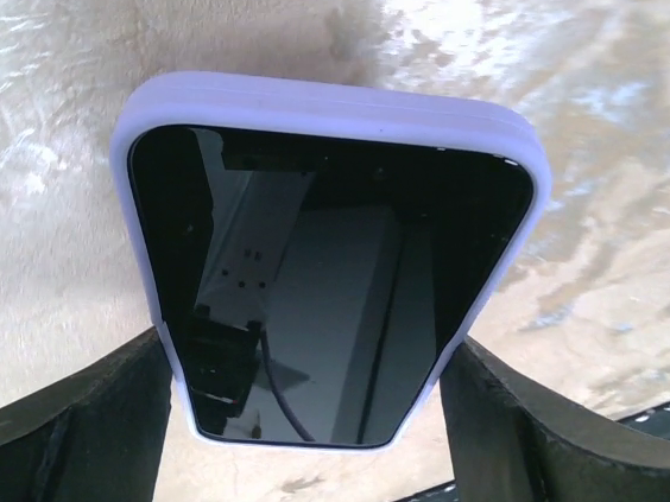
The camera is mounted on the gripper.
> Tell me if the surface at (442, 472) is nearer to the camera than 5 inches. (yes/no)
No.
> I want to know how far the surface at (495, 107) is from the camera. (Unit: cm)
8.2 centimetres.
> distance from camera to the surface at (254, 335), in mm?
118 millimetres.
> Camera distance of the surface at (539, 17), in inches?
5.0 inches.
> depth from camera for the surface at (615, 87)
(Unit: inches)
5.7 inches.
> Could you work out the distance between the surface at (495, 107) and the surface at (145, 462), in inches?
4.2 inches.
